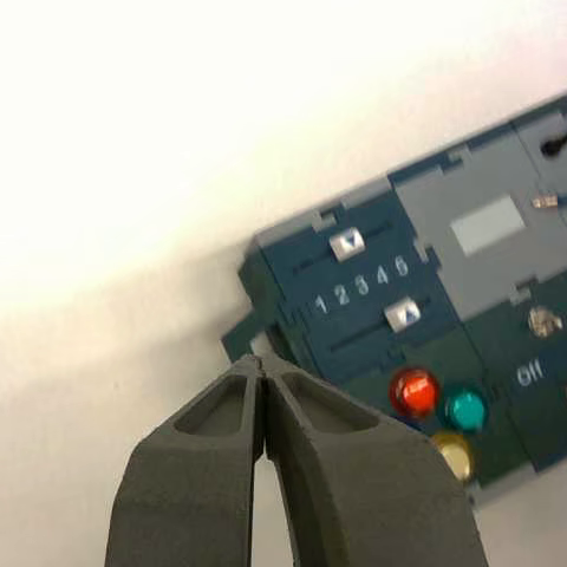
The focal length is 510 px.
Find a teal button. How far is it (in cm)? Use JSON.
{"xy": [464, 408], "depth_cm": 31.8}
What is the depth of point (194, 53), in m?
0.432
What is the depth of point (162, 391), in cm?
40.1
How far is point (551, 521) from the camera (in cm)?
41.0
